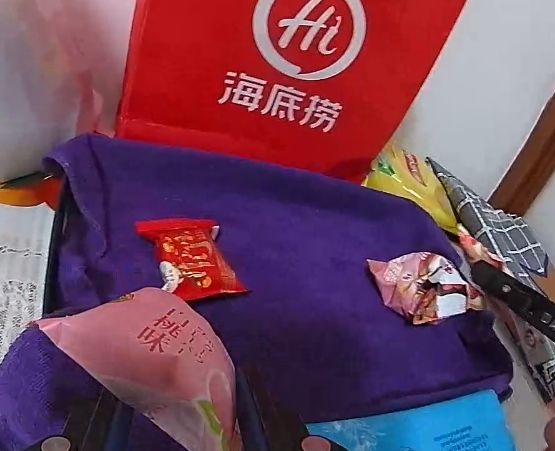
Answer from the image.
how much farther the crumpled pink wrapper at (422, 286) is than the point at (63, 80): 5.3 centimeters
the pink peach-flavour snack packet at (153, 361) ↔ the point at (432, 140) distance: 54.5 centimeters
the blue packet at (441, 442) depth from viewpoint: 14.7 centimeters
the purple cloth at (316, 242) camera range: 31.5 centimeters
